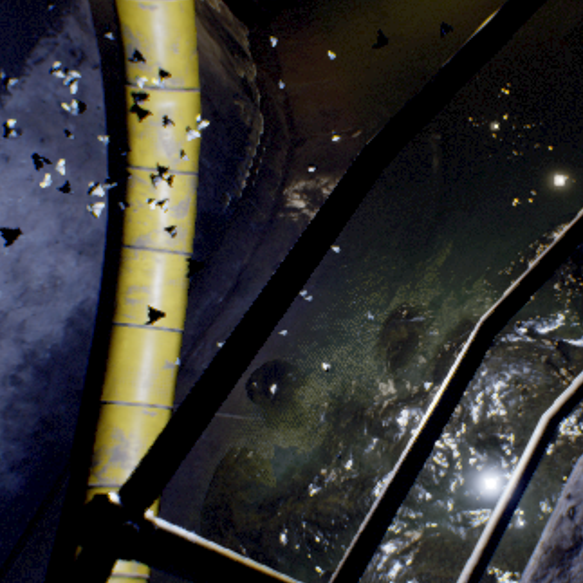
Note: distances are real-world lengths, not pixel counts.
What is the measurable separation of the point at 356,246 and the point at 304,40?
13.0ft

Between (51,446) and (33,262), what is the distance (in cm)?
115

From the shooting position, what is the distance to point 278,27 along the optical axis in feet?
25.0

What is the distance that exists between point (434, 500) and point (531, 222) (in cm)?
194

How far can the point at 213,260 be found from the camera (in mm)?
4322

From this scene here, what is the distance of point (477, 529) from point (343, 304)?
190 centimetres

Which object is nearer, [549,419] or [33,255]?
[549,419]

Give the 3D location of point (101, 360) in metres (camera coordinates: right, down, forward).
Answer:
(-1.23, 0.46, 3.96)

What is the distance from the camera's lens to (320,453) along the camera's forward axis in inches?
129

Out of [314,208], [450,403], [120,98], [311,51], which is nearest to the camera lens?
[450,403]

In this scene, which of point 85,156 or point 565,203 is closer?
point 565,203

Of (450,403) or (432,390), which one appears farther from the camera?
(432,390)

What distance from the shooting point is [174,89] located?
3.37 metres

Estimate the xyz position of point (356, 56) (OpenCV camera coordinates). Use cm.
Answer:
(73, -252, 635)

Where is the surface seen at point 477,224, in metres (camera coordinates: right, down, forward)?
(1.30, -0.46, 3.91)

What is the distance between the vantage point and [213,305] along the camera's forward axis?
433 cm

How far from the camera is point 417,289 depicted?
151 inches

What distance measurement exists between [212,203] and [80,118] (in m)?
1.05

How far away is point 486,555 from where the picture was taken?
4.44 ft

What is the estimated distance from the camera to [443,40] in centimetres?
579

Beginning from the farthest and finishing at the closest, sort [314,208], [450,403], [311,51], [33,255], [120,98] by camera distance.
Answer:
[311,51] > [314,208] > [120,98] > [33,255] > [450,403]

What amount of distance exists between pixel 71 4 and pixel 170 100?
994 mm

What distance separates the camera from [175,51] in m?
3.29
